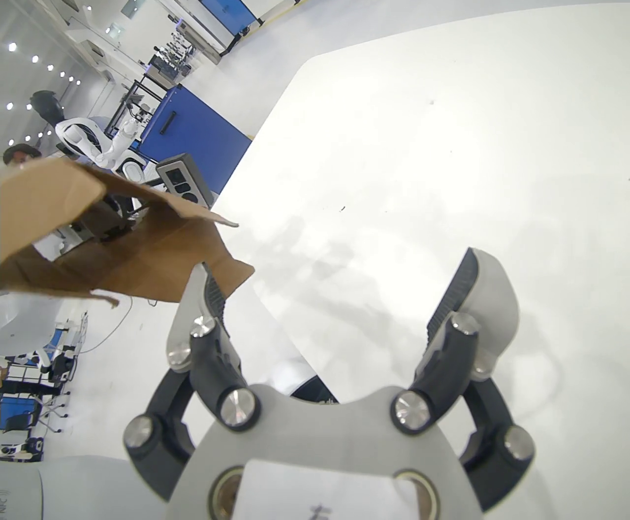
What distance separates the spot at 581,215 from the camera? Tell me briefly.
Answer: Looks like 0.201 meters.
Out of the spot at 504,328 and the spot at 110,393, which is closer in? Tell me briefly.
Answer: The spot at 504,328 is in front.
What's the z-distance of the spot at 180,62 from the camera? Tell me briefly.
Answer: It's roughly 4.628 meters from the lens.
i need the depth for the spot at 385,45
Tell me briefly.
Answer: The depth is 0.481 meters.
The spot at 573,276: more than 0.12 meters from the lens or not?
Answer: Yes
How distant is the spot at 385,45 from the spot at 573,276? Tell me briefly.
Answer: Best guess: 0.537 meters.
